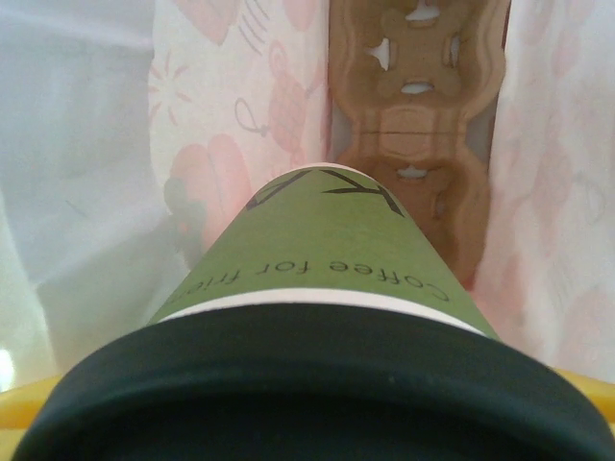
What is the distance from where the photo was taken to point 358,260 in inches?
2.57

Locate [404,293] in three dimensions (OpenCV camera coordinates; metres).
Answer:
(0.016, 0.010, 0.058)

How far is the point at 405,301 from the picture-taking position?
0.184 feet

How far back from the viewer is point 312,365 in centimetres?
4.1

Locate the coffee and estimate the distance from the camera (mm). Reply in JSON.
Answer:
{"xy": [327, 269], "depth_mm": 61}

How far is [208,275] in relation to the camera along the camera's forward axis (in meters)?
0.069

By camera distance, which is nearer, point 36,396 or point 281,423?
point 281,423

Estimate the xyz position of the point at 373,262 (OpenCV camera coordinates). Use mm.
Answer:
(12, 5, 65)

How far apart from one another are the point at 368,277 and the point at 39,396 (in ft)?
0.212

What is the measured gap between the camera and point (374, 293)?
0.056m

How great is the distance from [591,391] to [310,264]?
0.057 m

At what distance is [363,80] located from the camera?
271 millimetres

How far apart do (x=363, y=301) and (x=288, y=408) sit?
18mm

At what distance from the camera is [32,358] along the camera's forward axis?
90 mm

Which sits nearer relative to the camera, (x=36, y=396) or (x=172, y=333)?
(x=172, y=333)

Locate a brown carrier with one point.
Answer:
(418,125)

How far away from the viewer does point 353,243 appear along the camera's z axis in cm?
7.2

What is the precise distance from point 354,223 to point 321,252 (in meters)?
0.018
